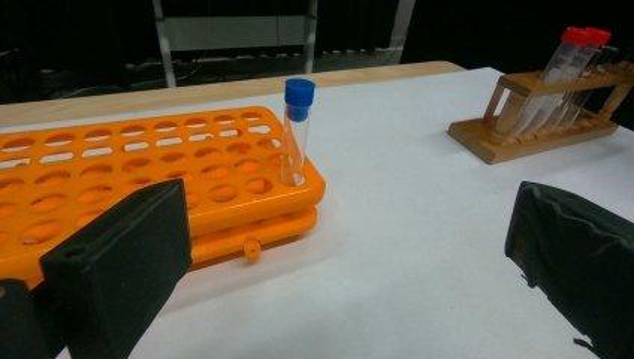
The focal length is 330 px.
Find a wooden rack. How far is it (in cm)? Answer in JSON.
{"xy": [480, 133], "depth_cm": 36.5}
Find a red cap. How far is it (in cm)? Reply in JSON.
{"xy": [574, 35], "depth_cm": 29.0}
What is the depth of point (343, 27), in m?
2.346
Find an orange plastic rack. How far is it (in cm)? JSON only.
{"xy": [71, 168], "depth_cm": 20.1}
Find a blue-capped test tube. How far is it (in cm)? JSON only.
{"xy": [299, 86], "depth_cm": 17.3}
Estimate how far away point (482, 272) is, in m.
0.231
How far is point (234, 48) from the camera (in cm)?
208.9
